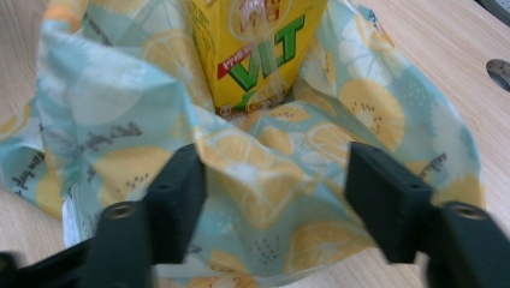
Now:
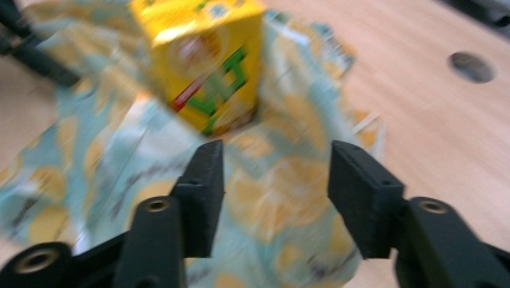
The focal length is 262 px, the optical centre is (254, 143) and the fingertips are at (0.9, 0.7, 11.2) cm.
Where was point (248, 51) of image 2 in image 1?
[304, 23]
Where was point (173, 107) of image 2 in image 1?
[216, 72]
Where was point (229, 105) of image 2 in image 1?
[267, 81]
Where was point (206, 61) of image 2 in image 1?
[264, 25]
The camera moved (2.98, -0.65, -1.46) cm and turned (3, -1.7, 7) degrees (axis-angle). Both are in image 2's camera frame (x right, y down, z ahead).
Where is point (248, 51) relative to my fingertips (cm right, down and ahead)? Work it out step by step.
Match in image 1: (304, 23)
Lens distortion: small
Corrected for the turn = (304, 23) rotated by (-3, 1.7, -7) degrees = (297, 33)
Shift in x = 297 − 248 = 49 px
Pixels from centre = 297 − 254 = 43 px
Depth = (focal length × move right − pixels from centre × move ahead) ÷ shift = (262 × 2.98 − 43 × (-1.46)) ÷ 49 = (780.76 − (-62.78)) ÷ 49 = 843.54 ÷ 49 = 17.2 cm
Right of the camera = (x − centre x) × depth ÷ focal length = (248 − 254) × 17.2 ÷ 262 = -0.4 cm
Down from the camera = (y − centre y) × depth ÷ focal length = (51 − 143) × 17.2 ÷ 262 = -6.0 cm
From the fingertips = (right, down, depth) − fingertips = (-0.4, -6.0, 17.2) − (0.9, 0.7, 11.2) = (-1.3, -6.7, 6.0) cm
Would the fingertips close on that exact spot? no
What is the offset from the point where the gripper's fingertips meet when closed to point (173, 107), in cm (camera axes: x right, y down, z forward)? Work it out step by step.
Match in image 1: (216, 72)
Lens distortion: small
Corrected for the turn = (216, 72) rotated by (-3, 1.7, -7) degrees = (217, 91)
Shift in x = 217 − 173 = 44 px
Pixels from centre = 217 − 254 = -37 px
Depth = (focal length × move right − pixels from centre × move ahead) ÷ shift = (262 × 2.98 − (-37) × (-1.46)) ÷ 44 = (780.76 − 54.02) ÷ 44 = 726.74 ÷ 44 = 16.5 cm
Right of the camera = (x − centre x) × depth ÷ focal length = (173 − 254) × 16.5 ÷ 262 = -5.1 cm
Down from the camera = (y − centre y) × depth ÷ focal length = (107 − 143) × 16.5 ÷ 262 = -2.3 cm
From the fingertips = (right, down, depth) − fingertips = (-5.1, -2.3, 16.5) − (0.9, 0.7, 11.2) = (-6.0, -3.0, 5.3) cm
Would the fingertips close on that exact spot? no
